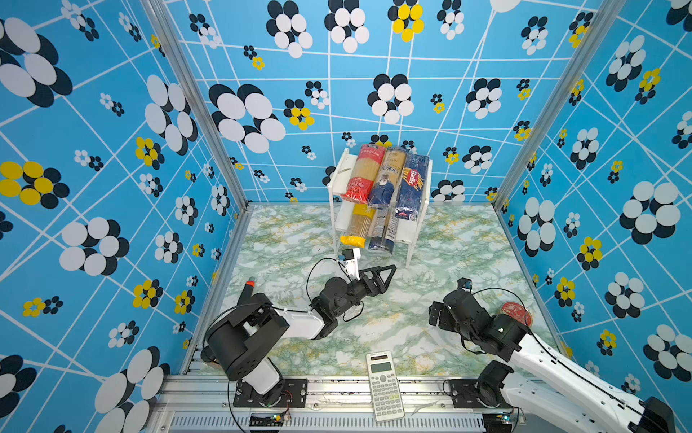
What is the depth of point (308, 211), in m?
1.201
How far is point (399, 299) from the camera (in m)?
0.935
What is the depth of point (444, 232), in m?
1.121
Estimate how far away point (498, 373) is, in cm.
65.8
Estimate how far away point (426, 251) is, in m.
1.064
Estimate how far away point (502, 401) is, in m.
0.640
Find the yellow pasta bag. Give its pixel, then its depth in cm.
(363, 214), 93.0 cm
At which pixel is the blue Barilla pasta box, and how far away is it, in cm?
(415, 174), 78.4 cm
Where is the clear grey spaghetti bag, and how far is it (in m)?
(384, 230), 0.881 m
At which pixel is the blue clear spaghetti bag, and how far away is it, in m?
(384, 193), 0.738 m
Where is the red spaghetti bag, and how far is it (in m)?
(359, 188), 0.742 m
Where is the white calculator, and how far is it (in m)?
(384, 386), 0.749 m
